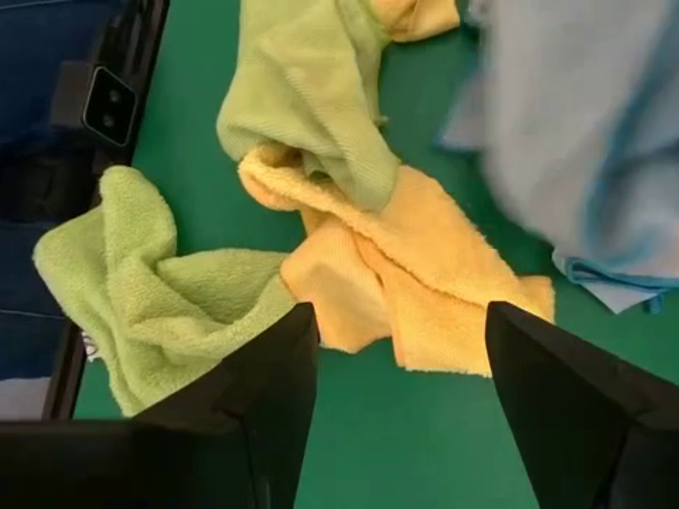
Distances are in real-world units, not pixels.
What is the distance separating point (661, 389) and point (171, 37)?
1.268 feet

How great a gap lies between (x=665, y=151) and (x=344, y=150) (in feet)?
0.670

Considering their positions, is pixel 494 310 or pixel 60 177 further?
pixel 60 177

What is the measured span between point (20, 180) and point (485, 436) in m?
0.544

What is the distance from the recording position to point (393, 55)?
1.102 ft

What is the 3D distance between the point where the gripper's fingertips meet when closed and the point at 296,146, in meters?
0.177

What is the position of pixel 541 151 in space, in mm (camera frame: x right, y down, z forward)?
(122, -62, 271)

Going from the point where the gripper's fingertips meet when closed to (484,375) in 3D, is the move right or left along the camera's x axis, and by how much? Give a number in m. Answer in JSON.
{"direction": "right", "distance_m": 0.073}

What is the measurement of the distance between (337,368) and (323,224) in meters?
0.100

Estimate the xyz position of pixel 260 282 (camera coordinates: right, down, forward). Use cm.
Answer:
(-5.2, 1.8, 30.5)

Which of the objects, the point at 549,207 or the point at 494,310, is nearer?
the point at 494,310

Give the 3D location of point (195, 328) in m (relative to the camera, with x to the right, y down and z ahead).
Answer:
(-0.080, 0.042, 0.259)

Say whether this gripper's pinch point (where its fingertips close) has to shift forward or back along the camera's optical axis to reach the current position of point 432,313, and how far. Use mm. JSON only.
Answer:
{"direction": "forward", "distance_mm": 165}

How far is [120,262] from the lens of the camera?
0.303m

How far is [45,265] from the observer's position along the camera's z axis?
1.016 ft

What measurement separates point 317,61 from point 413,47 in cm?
10.5

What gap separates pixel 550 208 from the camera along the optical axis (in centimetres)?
27.9

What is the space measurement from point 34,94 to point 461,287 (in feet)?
1.467

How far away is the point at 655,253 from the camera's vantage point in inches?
10.95

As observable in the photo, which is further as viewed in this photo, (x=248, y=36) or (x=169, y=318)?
(x=248, y=36)

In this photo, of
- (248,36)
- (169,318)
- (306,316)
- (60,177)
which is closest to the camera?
(306,316)

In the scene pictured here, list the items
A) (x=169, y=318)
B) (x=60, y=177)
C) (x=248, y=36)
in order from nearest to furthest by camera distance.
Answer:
(x=169, y=318), (x=248, y=36), (x=60, y=177)

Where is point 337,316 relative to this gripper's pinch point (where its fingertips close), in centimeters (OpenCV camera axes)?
(-1.6, 2.0, 17.7)

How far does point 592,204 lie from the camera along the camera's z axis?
0.278 metres

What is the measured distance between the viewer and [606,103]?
26.0 cm

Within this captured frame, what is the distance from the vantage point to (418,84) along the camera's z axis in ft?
1.085

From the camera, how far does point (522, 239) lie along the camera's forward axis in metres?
0.307
